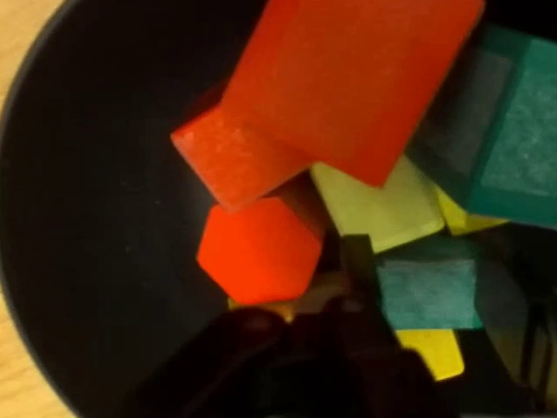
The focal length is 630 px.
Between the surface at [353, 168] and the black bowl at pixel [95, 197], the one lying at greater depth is the black bowl at pixel [95, 197].
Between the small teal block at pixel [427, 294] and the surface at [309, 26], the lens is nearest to the surface at [309, 26].
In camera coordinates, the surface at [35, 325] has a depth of 18.4 centimeters.
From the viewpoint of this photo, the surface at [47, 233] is 18.2 centimeters away.
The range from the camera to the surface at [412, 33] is 12.1 centimeters.
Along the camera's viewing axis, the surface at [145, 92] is 18.8 centimeters out.
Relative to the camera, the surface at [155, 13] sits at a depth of 16.4 centimeters.
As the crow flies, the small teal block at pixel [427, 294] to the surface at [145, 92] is 9.9 centimeters.
